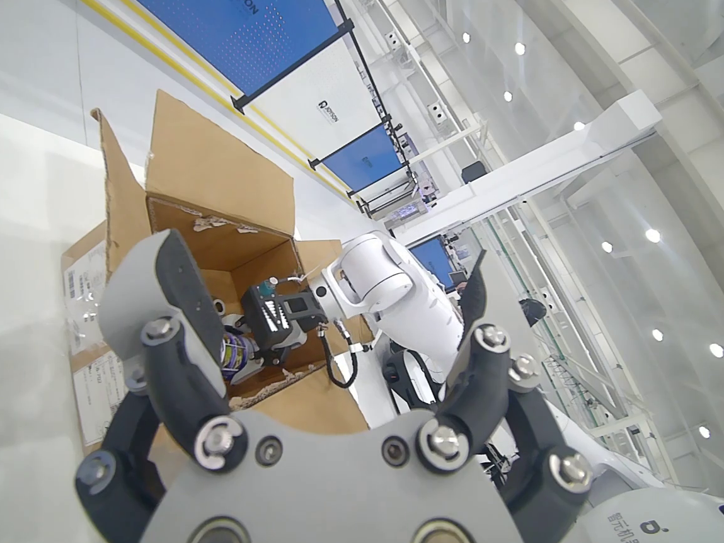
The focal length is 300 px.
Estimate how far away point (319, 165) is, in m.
3.94
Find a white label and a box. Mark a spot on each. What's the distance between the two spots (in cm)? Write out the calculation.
White label: pixel (84, 280), depth ~ 32.6 cm
Box: pixel (207, 187), depth ~ 38.4 cm
Gap in the image plane ~ 16.3 cm
Depth gap = 38.4 - 32.6 = 5.8 cm
Total distance = sqrt(gap in the image plane**2 + depth gap**2) = sqrt(16.3**2 + 5.8**2) = 17.3 cm
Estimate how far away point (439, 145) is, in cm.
666.9
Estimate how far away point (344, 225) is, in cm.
411.9
